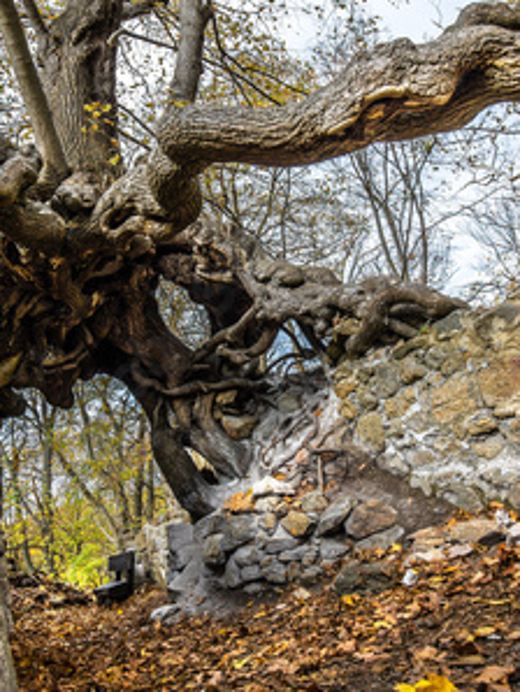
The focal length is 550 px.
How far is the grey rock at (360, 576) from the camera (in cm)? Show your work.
Edge pixels: (334, 580), (396, 574)
Real size ≈ 36.4 cm
Size in pixels = √((396 - 334)² + (580 - 574)²) = 62 px
Distance = focal length × real size / size in pixels = 550 × 36.4 / 62 = 322.9 cm
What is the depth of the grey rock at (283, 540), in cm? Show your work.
Edge pixels: (266, 553), (290, 535)
Real size ≈ 22.7 cm
Size in pixels = √((290 - 266)² + (553 - 535)²) = 30 px
Distance = focal length × real size / size in pixels = 550 × 22.7 / 30 = 416.2 cm
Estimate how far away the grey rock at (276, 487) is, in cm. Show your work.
Edge pixels: (251, 488), (294, 486)
Real size ≈ 35.6 cm
Size in pixels = √((294 - 251)² + (488 - 486)²) = 43 px
Distance = focal length × real size / size in pixels = 550 × 35.6 / 43 = 455.3 cm
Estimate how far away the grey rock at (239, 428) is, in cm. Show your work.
Edge pixels: (220, 421), (257, 421)
Real size ≈ 37.0 cm
Size in pixels = 257 - 220 = 37 px
Distance = focal length × real size / size in pixels = 550 × 37.0 / 37 = 550.0 cm
